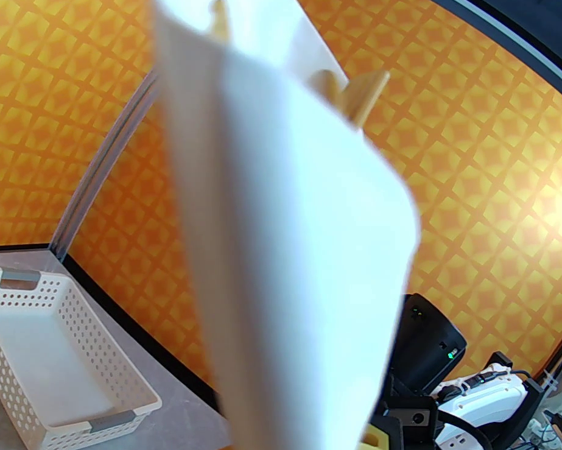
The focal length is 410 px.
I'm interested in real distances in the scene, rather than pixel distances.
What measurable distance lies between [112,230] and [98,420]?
0.519 metres

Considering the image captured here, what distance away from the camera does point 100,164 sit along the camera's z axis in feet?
2.714

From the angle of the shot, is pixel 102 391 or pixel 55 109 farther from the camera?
pixel 55 109

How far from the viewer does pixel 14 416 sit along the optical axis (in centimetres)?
37.0

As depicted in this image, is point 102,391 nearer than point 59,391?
No

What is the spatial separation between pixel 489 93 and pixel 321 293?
0.791 m

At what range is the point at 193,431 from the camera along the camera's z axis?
612mm

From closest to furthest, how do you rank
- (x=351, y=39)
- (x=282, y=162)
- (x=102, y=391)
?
(x=282, y=162), (x=102, y=391), (x=351, y=39)

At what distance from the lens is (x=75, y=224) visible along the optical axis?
85.0 cm

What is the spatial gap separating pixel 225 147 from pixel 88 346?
649mm

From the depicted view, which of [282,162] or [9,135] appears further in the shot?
[9,135]

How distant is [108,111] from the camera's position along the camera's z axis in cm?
77.2

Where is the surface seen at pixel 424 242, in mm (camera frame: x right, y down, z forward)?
(257, 29, 704)

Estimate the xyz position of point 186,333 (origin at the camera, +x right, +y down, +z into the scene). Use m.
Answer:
(-0.193, 0.221, 0.801)

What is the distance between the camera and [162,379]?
0.693 metres

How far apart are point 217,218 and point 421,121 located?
0.740 metres

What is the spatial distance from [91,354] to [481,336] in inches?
26.86

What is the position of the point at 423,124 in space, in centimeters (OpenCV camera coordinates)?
(26.2, -18.8, 70.8)

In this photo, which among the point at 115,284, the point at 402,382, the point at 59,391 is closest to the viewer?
the point at 402,382

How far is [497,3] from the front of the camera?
2.255 metres

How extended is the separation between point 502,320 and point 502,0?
2672 mm

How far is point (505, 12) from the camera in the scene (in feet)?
7.410

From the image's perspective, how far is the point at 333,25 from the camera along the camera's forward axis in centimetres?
74.9
